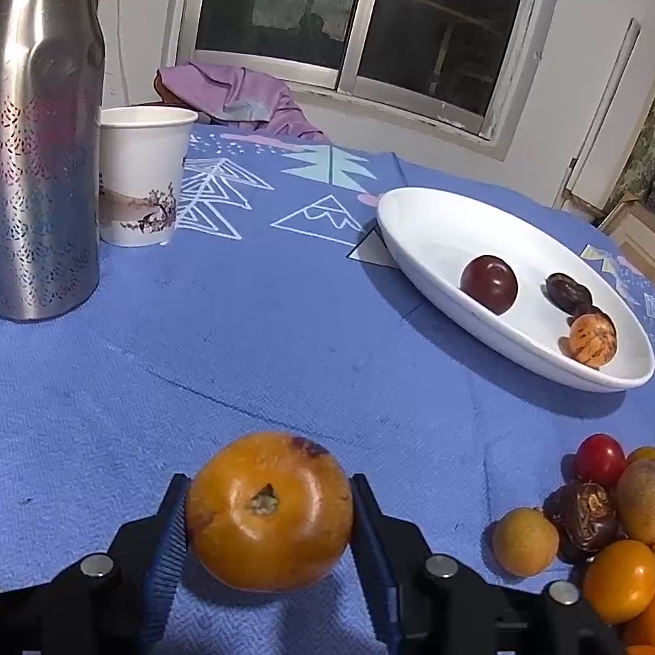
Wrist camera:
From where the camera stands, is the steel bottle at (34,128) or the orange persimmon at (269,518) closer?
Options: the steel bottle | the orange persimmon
the orange persimmon

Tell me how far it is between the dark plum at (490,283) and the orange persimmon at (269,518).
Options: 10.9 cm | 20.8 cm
20.8 cm

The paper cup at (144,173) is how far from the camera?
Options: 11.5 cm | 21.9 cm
21.9 cm

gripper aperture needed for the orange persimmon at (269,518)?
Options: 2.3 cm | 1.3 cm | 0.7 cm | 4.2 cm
4.2 cm

